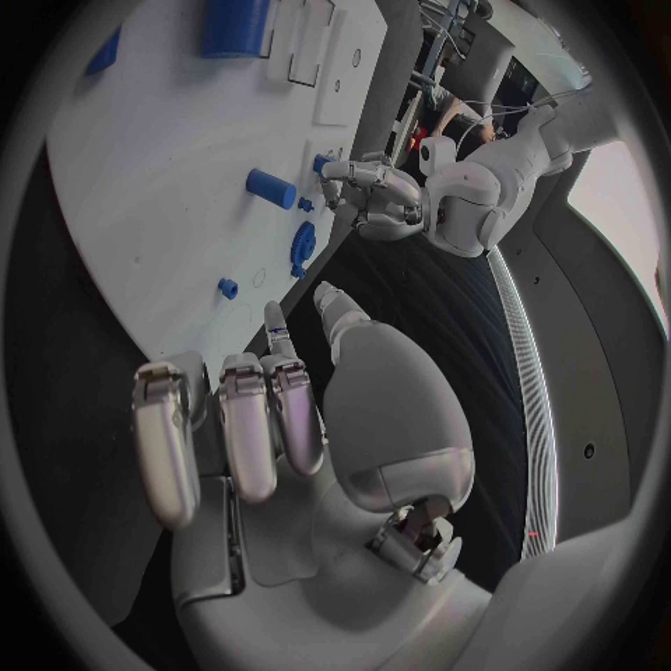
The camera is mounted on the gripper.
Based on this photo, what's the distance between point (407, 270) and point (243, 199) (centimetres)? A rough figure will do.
About 124cm
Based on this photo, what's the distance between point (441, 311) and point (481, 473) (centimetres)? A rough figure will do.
About 81cm
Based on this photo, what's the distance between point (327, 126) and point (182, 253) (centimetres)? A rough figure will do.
About 21cm
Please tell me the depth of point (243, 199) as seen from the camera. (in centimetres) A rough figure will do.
About 13cm
